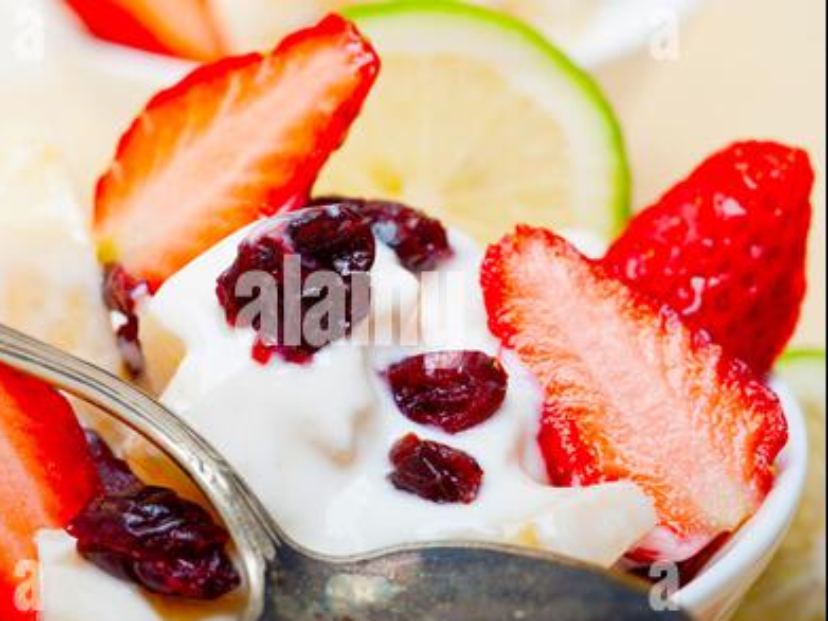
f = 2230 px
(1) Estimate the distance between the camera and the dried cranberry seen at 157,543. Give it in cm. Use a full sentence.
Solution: By my estimate, the dried cranberry seen at 157,543 is 19.8 centimetres from the camera.
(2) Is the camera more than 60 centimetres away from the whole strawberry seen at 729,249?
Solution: no
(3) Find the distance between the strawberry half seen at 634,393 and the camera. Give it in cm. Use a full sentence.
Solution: The camera sees the strawberry half seen at 634,393 at a depth of 22.0 centimetres.
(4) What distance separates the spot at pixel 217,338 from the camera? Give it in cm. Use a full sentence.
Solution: Looking through the camera, the spot at pixel 217,338 is about 21.1 centimetres away.
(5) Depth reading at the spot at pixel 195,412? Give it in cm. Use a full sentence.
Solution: The distance between the camera and the spot at pixel 195,412 comes out to 20.8 centimetres.
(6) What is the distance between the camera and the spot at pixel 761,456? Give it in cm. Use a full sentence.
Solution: Along the camera's viewing axis, the spot at pixel 761,456 is 21.9 centimetres out.
